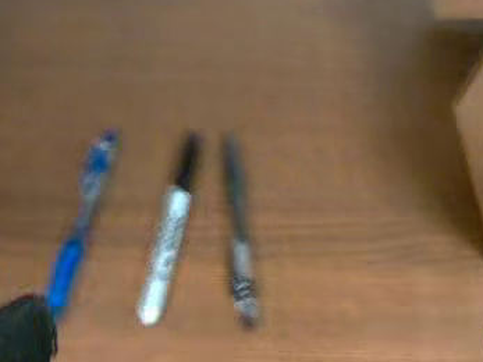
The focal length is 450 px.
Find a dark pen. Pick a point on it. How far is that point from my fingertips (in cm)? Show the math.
Where the fingertips would meet: at (274, 316), depth ≈ 9.5 cm
Dark pen: at (237, 233), depth ≈ 30.3 cm
Ahead = object depth − fingertip depth = 30.3 − 9.5 = 20.8 cm
Right of the fingertips ≈ -2.7 cm
Down from the fingertips ≈ 1.7 cm
Total distance = √(ahead² + right² + down²) = √(20.8² + (-2.7)² + 1.7²) = 21.0 cm
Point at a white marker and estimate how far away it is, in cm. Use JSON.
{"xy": [167, 240], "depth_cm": 29.1}
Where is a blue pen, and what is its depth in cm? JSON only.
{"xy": [82, 229], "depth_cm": 29.9}
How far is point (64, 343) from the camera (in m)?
0.268
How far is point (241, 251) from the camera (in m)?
0.295
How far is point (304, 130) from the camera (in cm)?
35.1
